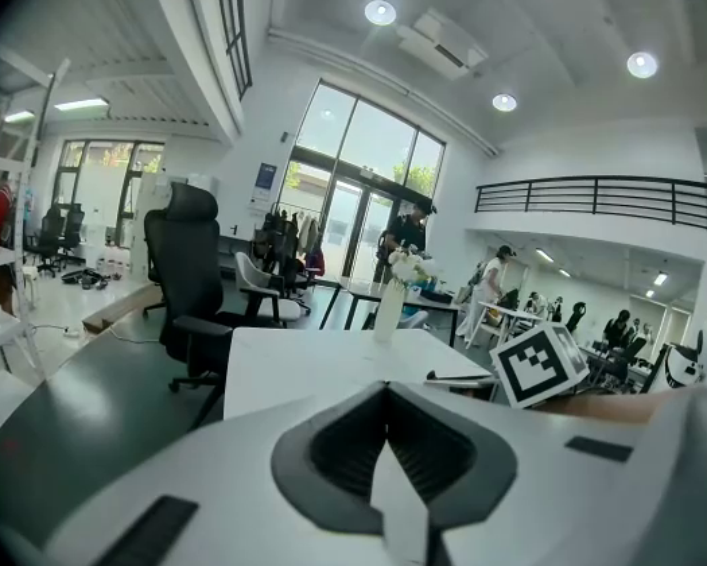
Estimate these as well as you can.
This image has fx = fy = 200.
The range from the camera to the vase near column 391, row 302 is 62 cm.
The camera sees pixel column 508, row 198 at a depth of 386 cm.
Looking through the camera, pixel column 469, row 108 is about 365 cm away.
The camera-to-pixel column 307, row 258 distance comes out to 391 cm.
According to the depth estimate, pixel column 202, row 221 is 95 cm from the camera.
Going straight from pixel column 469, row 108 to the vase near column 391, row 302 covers 608 cm.
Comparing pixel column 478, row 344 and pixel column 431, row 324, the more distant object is pixel column 431, row 324.
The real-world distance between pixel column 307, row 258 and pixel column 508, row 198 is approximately 488 cm.
